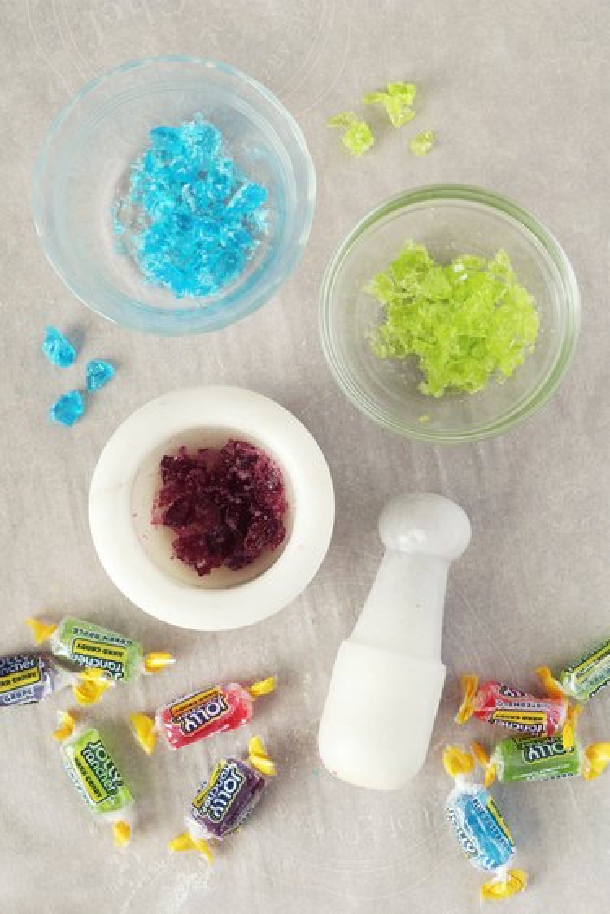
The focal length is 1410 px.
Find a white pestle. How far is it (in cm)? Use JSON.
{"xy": [394, 649], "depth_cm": 43.9}
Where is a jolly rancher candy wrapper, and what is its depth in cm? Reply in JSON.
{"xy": [480, 828], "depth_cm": 47.6}
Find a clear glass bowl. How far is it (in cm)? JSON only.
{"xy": [104, 178], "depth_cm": 47.2}
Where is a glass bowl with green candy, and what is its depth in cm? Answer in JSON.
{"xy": [448, 316], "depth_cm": 44.2}
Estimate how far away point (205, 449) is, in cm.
45.0
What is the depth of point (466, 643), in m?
0.485
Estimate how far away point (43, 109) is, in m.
0.482
